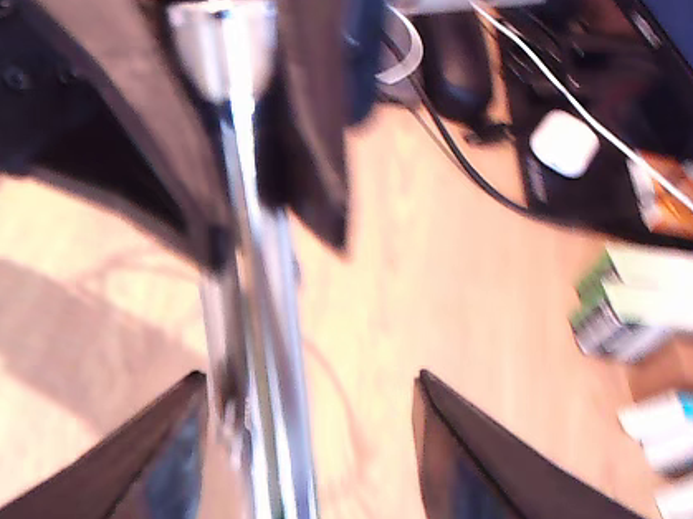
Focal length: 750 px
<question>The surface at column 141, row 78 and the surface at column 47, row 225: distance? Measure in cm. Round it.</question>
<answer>42cm.</answer>
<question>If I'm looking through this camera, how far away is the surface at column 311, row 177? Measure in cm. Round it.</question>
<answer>10cm.</answer>
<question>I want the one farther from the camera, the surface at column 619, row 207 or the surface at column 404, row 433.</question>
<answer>The surface at column 619, row 207.</answer>
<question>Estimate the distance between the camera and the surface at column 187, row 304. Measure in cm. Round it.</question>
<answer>49cm.</answer>
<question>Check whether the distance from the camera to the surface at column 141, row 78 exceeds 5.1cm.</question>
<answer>Yes.</answer>
